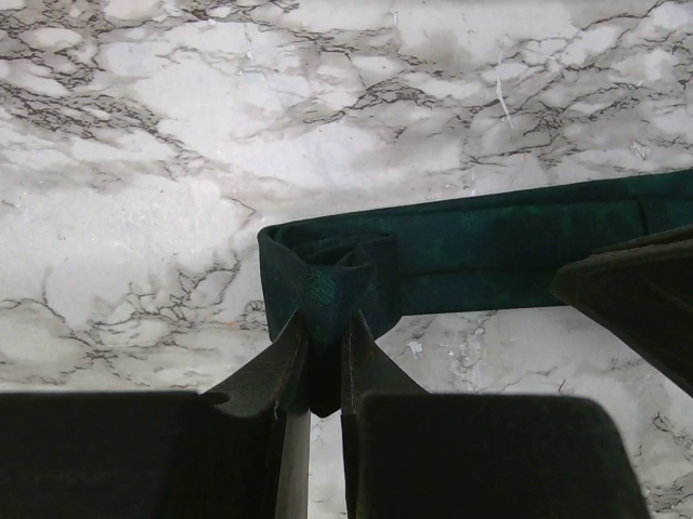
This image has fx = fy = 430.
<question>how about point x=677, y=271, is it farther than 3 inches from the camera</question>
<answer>yes</answer>
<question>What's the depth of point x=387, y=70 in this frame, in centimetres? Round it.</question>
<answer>roughly 21 centimetres</answer>
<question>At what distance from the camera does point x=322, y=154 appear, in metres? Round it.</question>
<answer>roughly 0.21 metres</answer>
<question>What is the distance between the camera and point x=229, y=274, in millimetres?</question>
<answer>roughly 212 millimetres</answer>
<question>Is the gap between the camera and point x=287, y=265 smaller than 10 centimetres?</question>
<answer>no</answer>
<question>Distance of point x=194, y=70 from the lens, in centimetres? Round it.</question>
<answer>roughly 21 centimetres</answer>
